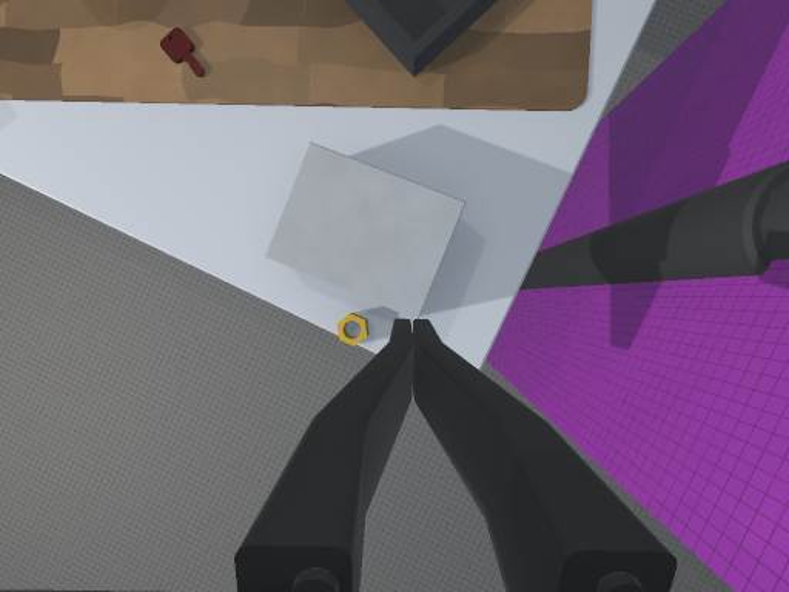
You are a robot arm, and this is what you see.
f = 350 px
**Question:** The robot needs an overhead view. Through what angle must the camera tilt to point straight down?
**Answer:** 4 deg.

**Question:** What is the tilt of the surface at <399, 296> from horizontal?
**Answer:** 0 deg.

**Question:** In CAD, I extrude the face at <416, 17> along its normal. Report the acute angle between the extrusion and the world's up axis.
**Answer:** 0 deg.

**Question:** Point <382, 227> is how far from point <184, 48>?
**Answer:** 0.20 meters.

